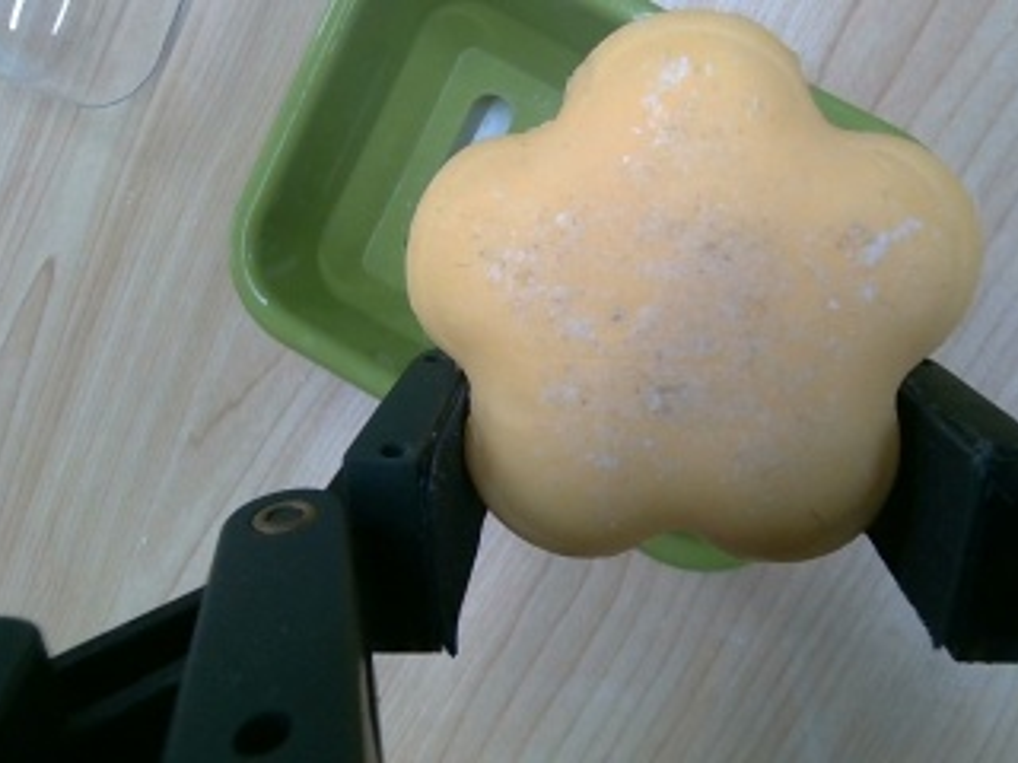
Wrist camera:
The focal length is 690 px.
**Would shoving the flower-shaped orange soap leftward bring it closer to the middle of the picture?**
yes

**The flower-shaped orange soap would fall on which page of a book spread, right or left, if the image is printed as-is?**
right

